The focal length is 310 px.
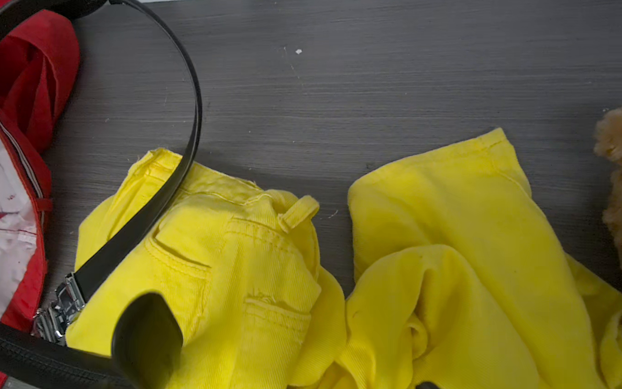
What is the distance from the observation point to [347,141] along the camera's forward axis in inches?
13.31

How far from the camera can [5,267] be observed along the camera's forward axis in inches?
11.40

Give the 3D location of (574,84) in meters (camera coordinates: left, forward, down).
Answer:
(-0.248, 0.342, -0.096)

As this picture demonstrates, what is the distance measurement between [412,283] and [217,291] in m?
0.13

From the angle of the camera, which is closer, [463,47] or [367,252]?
[367,252]

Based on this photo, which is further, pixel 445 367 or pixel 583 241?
pixel 583 241

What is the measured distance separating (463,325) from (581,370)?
7.3 centimetres

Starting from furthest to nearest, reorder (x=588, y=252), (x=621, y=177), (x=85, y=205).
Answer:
(x=85, y=205), (x=588, y=252), (x=621, y=177)

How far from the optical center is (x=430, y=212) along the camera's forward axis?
10.86 inches

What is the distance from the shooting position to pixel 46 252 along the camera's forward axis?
0.31 m

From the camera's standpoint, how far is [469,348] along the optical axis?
0.640 feet

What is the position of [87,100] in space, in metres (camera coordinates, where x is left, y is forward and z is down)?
(0.321, 0.412, -0.126)

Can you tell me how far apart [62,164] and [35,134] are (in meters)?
0.05

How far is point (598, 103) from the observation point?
0.33 metres

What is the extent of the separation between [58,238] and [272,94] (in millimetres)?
296

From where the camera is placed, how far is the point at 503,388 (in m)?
0.18

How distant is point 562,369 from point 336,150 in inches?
9.13

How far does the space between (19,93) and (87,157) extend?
4.40 inches

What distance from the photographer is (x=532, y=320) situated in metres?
0.22

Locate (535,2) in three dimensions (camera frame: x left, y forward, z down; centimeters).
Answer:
(-24.4, 39.7, -19.6)

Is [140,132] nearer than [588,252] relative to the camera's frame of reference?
No

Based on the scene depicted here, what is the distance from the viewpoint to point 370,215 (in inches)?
10.93

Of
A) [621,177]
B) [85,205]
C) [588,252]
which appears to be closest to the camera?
[621,177]
